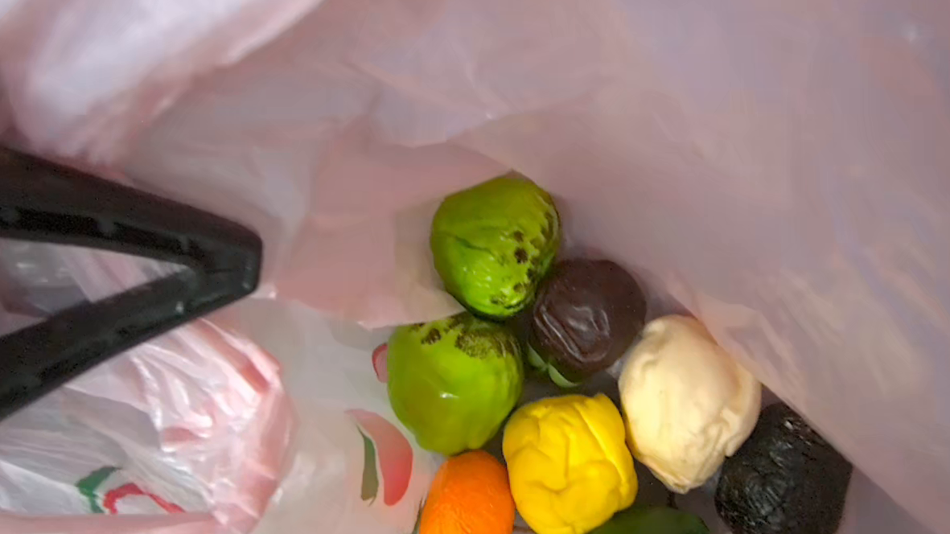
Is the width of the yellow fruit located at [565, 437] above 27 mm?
yes
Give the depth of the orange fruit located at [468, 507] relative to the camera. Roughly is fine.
approx. 270 mm
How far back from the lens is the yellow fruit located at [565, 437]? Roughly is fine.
approx. 261 mm
